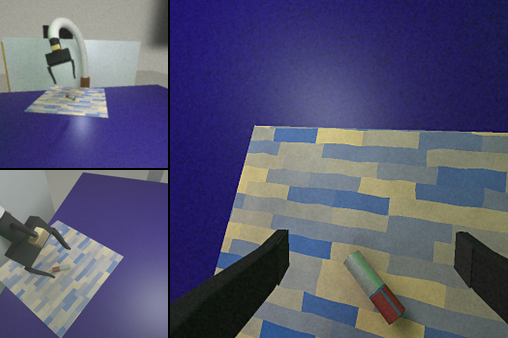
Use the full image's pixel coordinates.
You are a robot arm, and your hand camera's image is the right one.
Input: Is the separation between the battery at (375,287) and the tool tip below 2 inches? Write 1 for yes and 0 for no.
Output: 0
